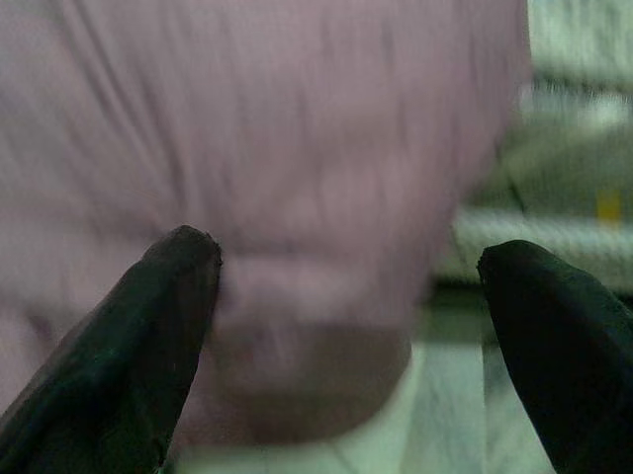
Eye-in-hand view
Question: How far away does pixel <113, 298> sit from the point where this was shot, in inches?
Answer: About 2.6 in from the camera.

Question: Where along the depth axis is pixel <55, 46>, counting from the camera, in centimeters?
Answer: About 8.9 cm from the camera.

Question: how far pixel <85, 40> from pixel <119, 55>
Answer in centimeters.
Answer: approx 0.7 cm

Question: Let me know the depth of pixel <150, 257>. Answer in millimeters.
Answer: Depth: 81 mm.

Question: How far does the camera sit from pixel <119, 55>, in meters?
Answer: About 0.090 m.

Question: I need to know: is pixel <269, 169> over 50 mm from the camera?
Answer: Yes.

